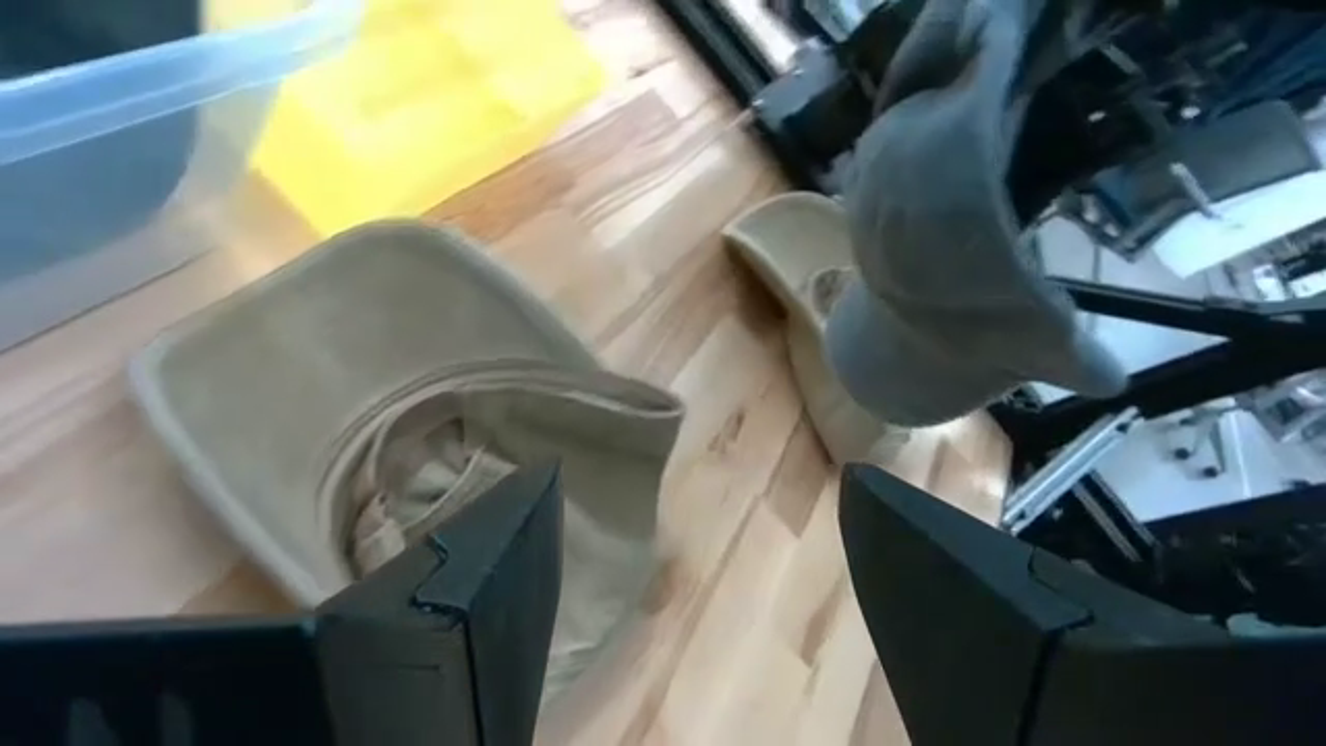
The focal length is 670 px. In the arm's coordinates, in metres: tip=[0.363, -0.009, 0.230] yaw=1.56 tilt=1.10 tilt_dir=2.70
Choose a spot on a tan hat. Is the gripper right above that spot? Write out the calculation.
Tan hat: at (415, 434)
Where the gripper would land: (325, 686)
Error right in the picture: about 0.006 m
Error up in the picture: about 0.105 m
Picture right, in the arm's axes = (cos(yaw), sin(yaw)) = (cos(1.56), sin(1.56)) = (0.011, 1.000)
Picture up, in the arm's axes = (-sin(yaw), cos(yaw)) = (-1.000, 0.011)
Move = error right * picture right + error up * picture up = 0.006 * (0.011, 1.000) + 0.105 * (-1.000, 0.011) = (-0.105, 0.007) m
Goal = tip + move = (0.363, -0.009) + (-0.105, 0.007) = (0.258, -0.002) m
Length of the move = sqrt((-0.105)^2 + 0.007^2) = 0.105 m
Lined up (within 0.02 m)? 0.105 >= 0.02, so no
